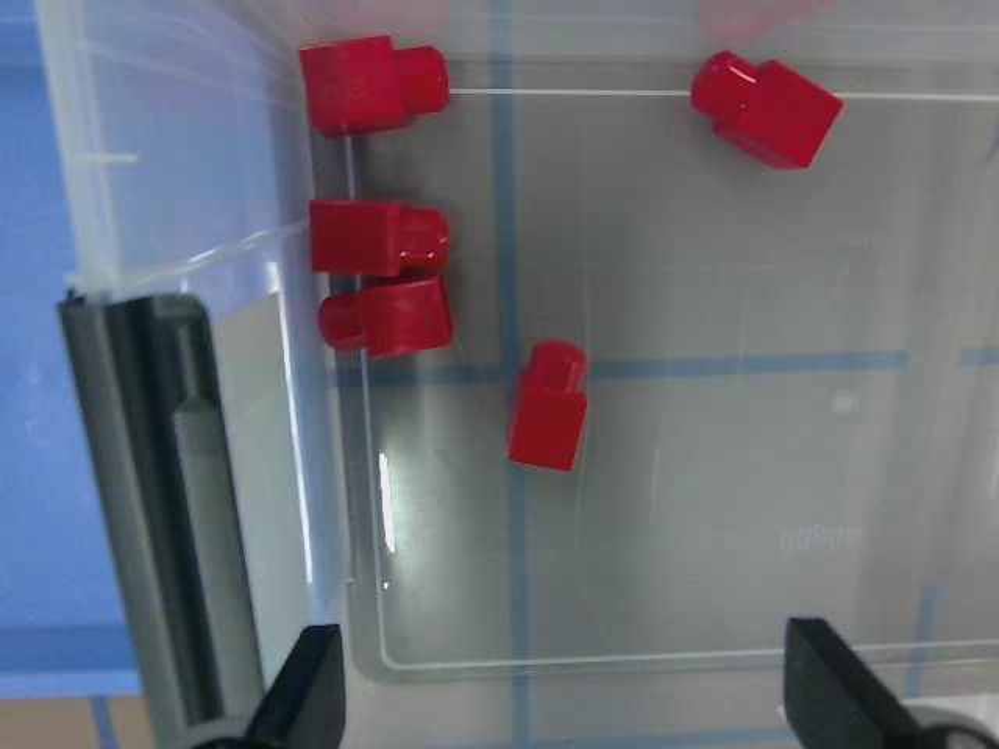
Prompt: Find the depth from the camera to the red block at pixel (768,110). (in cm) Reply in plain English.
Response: It's roughly 30 cm from the lens.

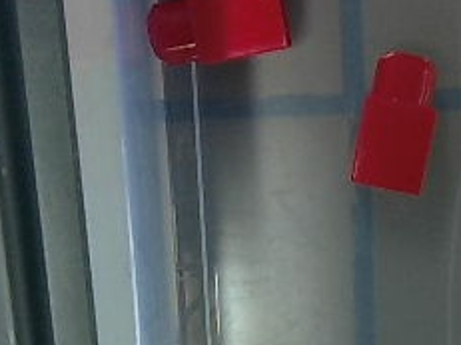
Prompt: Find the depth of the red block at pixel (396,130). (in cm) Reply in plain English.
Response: It's roughly 39 cm from the lens.

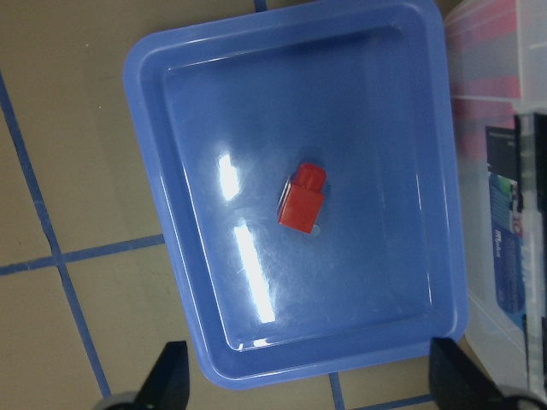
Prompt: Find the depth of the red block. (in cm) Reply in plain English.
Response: It's roughly 34 cm from the lens.

